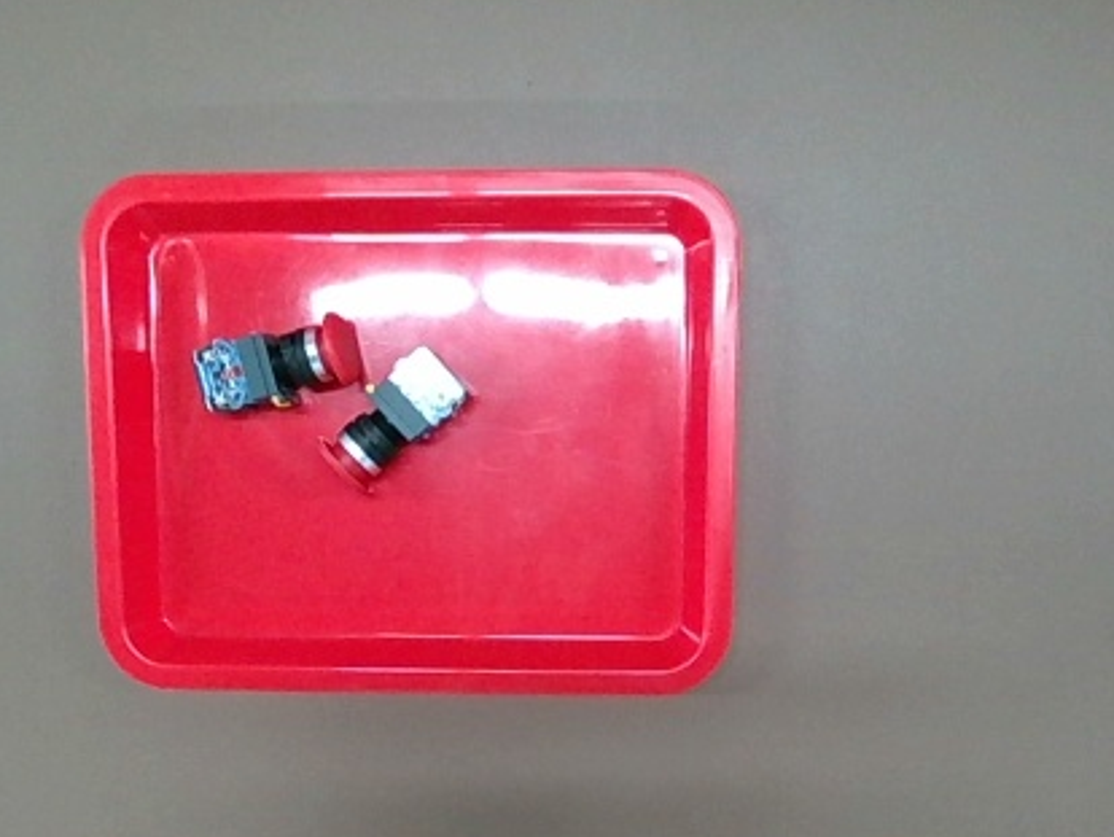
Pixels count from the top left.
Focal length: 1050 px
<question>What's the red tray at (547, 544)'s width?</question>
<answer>33.2 centimeters</answer>
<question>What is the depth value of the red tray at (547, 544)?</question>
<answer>56.2 centimeters</answer>
